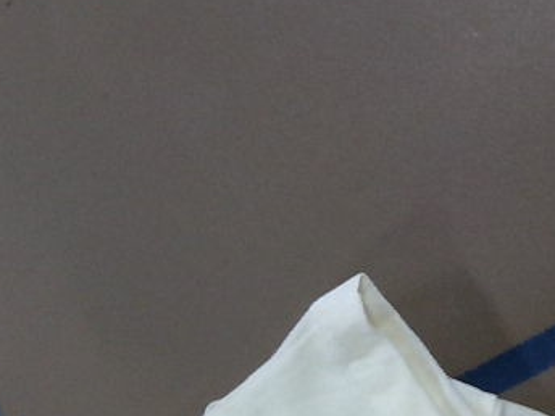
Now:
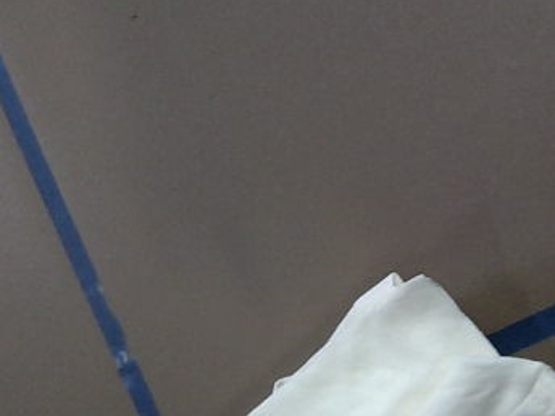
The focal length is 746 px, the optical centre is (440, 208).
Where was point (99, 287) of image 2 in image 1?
out of view
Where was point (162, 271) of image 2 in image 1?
[44, 316]
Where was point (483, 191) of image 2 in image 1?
[446, 192]
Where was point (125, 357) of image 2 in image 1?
out of view
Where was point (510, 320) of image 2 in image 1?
[487, 352]
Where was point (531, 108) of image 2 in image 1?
[502, 87]
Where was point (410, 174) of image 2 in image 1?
[355, 177]
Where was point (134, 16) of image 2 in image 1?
[10, 3]
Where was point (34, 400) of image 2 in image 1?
out of view
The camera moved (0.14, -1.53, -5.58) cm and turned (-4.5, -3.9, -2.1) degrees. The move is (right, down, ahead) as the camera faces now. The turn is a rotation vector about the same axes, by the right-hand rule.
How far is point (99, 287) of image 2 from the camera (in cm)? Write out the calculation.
Match in image 1: out of view, so can't triangulate
Depth ≈ 32.5 cm
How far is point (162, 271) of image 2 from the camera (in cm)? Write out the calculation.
Match in image 1: (44, 316)
Lens distortion: small
Corrected for the turn = (44, 316) rotated by (4.5, 3.9, 2.1) degrees = (107, 241)
Shift in x = 107 - 162 = -55 px
Pixels from centre = 107 - 440 = -333 px
Depth = (focal length × move right - pixels from centre × move ahead) / shift = (746 × 0.14 - (-333) × (-5.58)) / (-55) = (104.44 - 1858.14) / (-55) = -1753.7 / (-55) = 31.9 cm
